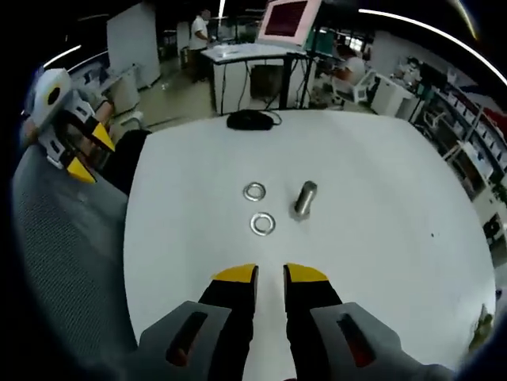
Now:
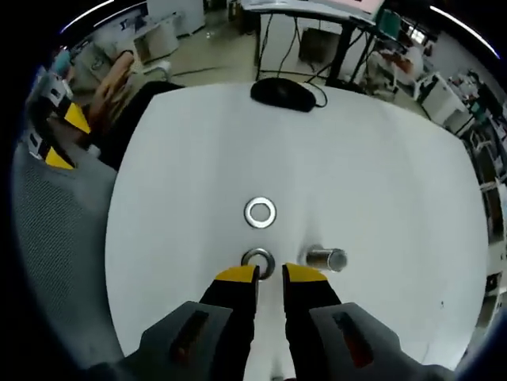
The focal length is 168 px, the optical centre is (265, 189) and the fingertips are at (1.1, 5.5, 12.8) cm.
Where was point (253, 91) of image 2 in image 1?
[228, 123]
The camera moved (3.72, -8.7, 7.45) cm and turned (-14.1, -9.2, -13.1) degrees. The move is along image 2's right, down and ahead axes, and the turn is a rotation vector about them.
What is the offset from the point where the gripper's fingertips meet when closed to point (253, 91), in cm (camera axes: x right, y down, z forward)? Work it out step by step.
Same point in image 1: (228, 123)
Lens distortion: too large to triangulate
Depth by eye ≈ 25.7 cm
Right of the camera ≈ -2.1 cm
Down from the camera ≈ -17.1 cm
Offset = (right, down, depth) − fingertips = (-2.1, -17.1, 25.7) − (1.1, 5.5, 12.8) = (-3.2, -22.6, 12.9) cm
Would closing now pinch that exact spot? no
